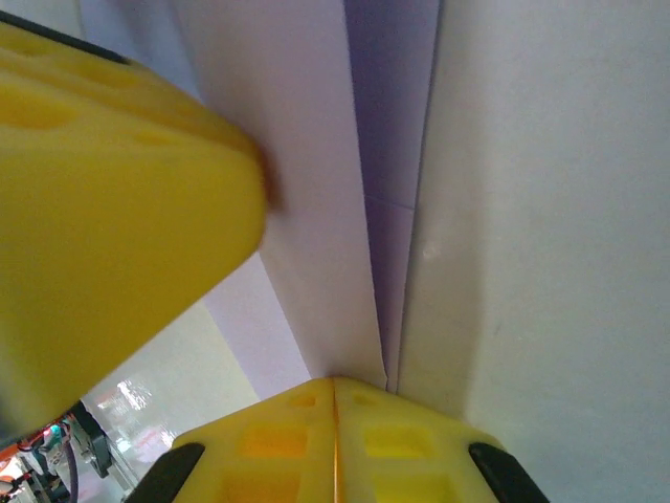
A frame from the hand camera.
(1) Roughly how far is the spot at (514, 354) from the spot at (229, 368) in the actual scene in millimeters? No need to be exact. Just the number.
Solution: 92
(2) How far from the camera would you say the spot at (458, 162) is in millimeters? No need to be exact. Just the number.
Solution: 56
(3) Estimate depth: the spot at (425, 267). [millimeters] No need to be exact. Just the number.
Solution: 66
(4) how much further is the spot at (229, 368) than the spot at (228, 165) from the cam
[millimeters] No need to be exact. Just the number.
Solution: 72
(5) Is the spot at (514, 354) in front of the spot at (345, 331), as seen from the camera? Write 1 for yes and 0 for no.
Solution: 1
